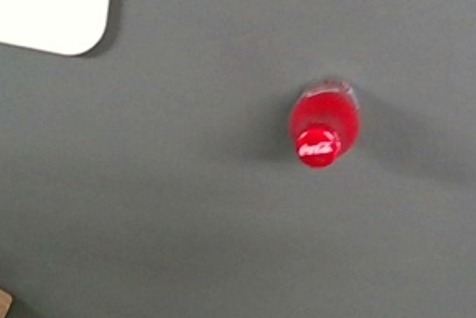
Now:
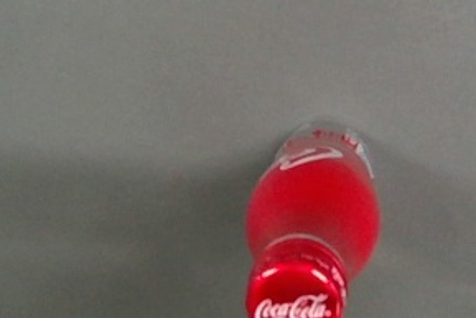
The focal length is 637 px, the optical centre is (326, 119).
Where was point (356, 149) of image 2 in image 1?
[348, 91]
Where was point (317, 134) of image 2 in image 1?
[325, 82]
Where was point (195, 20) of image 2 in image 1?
[251, 14]
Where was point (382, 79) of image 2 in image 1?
[364, 52]
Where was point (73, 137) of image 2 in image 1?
[175, 85]
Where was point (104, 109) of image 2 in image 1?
[195, 68]
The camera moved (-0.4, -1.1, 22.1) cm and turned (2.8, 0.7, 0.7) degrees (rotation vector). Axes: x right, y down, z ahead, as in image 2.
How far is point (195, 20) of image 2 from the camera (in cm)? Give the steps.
Same point in image 1: (251, 14)
Lens distortion: small
Corrected for the turn = (251, 14) rotated by (-2.8, -0.7, -0.7) degrees = (243, 47)
Parallax in x = 243 − 195 = 48 px
Pixels from centre = 243 − 326 = -83 px
Depth = (focal length × move right − pixels from centre × move ahead) / parallax = (637 × (-0.4) − (-83) × 22.1) / 48 = (-254.8 − (-1834.3)) / 48 = 1579.5 / 48 = 32.9 cm
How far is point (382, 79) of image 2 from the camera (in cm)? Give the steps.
Same point in image 1: (364, 52)
Lens distortion: small
Corrected for the turn = (364, 52) rotated by (-2.8, -0.7, -0.7) degrees = (355, 83)
Parallax in x = 355 − 382 = -27 px
Pixels from centre = 355 − 326 = 29 px
Depth = (focal length × move right − pixels from centre × move ahead) / parallax = (637 × (-0.4) − 29 × 22.1) / (-27) = (-254.8 − 640.9) / (-27) = -895.7 / (-27) = 33.2 cm
